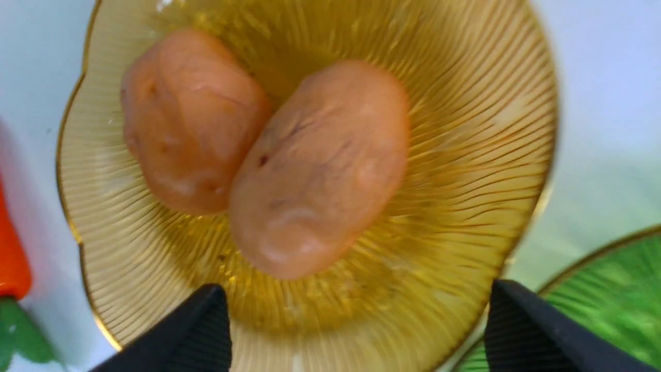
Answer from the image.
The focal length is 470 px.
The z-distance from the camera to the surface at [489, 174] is 191 mm.
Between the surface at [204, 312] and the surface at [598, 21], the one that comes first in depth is the surface at [204, 312].
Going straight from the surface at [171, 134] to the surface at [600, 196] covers 173 mm.
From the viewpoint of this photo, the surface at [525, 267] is 190 mm away.
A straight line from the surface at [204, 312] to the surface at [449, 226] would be 126 mm long.
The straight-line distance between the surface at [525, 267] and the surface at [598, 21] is 101 mm.
